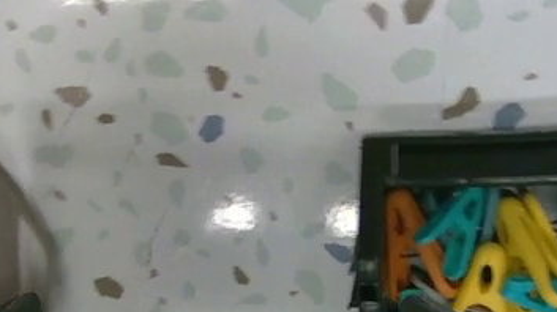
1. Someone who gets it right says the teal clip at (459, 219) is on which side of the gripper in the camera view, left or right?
right
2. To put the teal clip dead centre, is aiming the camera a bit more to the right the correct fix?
yes
